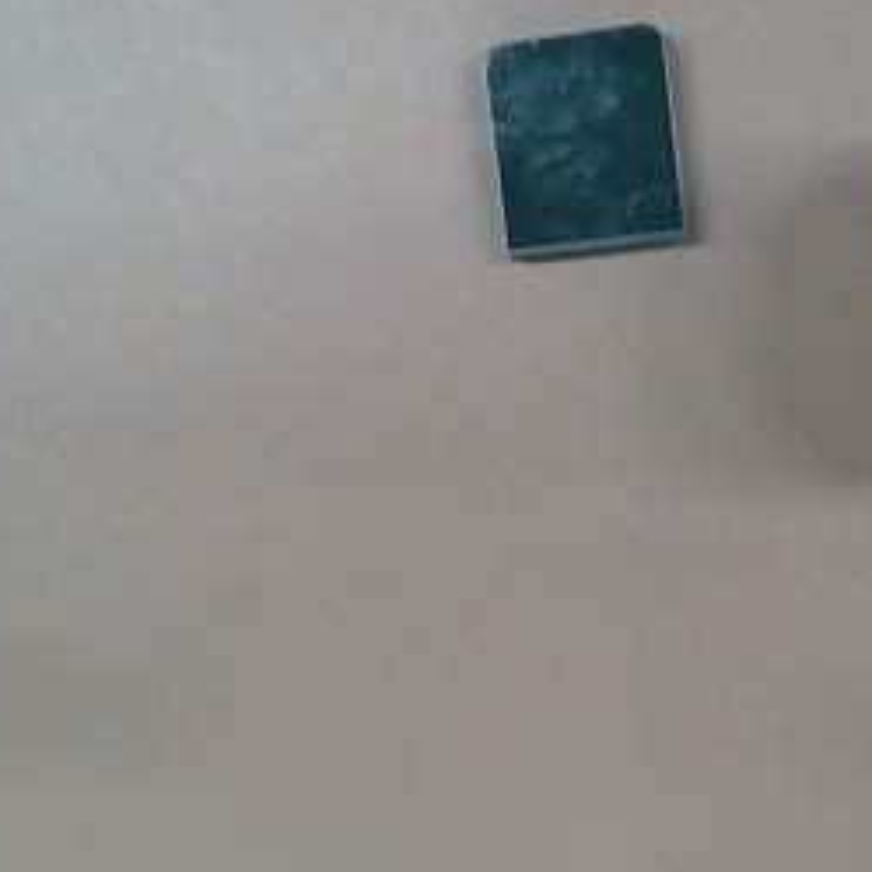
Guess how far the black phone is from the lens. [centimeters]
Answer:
53.7
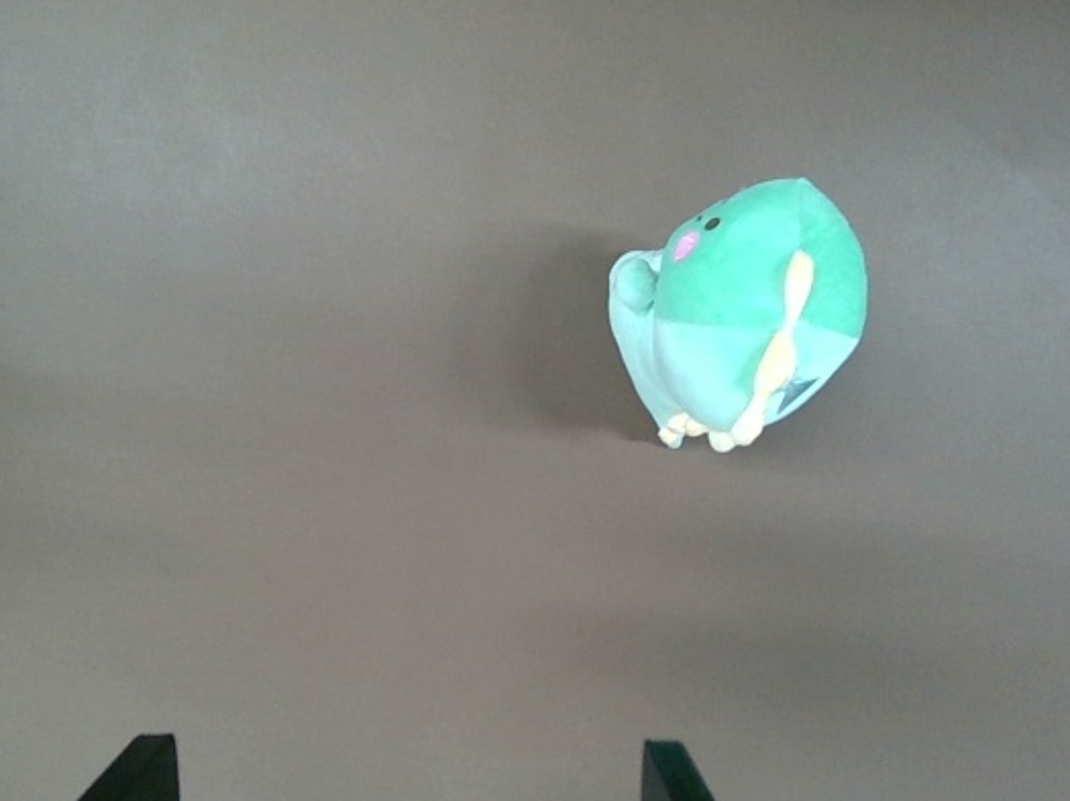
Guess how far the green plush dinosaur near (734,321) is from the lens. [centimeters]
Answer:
37.7
